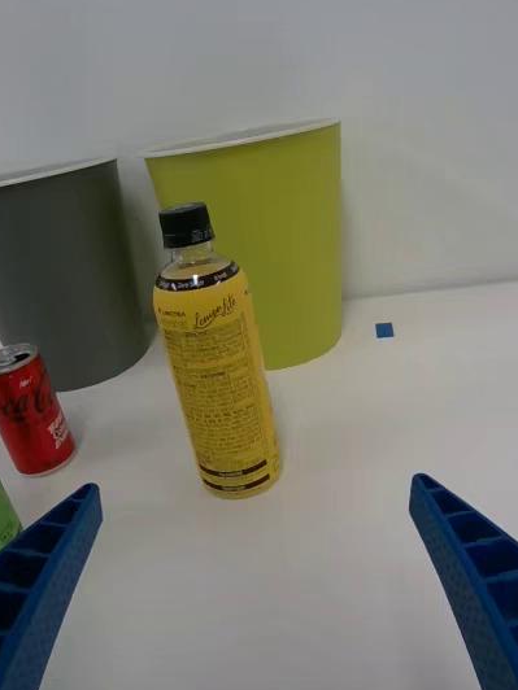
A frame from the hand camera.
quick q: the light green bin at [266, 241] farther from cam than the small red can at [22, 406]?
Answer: Yep
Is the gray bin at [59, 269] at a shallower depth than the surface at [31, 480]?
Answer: Nope
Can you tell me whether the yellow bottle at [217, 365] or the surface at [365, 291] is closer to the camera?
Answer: The yellow bottle at [217, 365] is in front.
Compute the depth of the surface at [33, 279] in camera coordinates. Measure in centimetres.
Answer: It's roughly 50.3 cm from the lens.
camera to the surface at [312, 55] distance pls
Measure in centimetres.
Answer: Maybe 54.9 cm.
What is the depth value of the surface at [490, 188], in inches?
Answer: 23.8 in.
